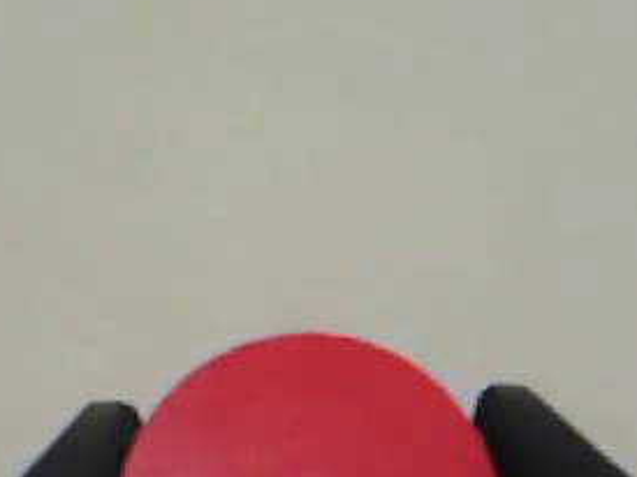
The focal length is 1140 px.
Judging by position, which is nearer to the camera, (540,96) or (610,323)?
(610,323)

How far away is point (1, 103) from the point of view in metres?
0.25

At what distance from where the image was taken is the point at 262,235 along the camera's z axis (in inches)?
9.11

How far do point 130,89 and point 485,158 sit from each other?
79 millimetres

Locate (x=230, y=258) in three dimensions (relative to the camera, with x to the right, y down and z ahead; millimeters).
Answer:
(-18, 4, 229)

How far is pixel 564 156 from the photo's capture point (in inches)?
9.39

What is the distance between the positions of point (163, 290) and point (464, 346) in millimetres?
60

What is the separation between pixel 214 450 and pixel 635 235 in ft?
0.47

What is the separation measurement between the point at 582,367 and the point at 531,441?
11.5 cm

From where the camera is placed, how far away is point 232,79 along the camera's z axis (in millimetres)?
252

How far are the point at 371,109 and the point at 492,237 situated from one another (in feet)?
0.13

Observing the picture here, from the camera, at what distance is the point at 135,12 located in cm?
26.4

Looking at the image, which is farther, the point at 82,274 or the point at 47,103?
the point at 47,103

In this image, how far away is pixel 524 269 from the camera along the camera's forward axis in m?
0.23

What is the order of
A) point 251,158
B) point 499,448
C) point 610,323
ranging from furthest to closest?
point 251,158 > point 610,323 > point 499,448

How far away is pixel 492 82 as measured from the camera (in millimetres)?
249

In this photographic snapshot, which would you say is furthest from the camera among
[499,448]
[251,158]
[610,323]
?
[251,158]

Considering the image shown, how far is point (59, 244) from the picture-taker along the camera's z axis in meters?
0.23

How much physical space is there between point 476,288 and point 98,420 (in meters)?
0.12

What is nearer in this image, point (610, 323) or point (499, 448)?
point (499, 448)

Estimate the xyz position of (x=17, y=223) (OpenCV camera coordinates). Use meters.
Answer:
(-0.063, -0.003, 0.235)

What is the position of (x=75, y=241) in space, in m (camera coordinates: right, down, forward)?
(-0.050, 0.001, 0.232)

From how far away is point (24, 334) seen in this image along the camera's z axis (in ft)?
0.73
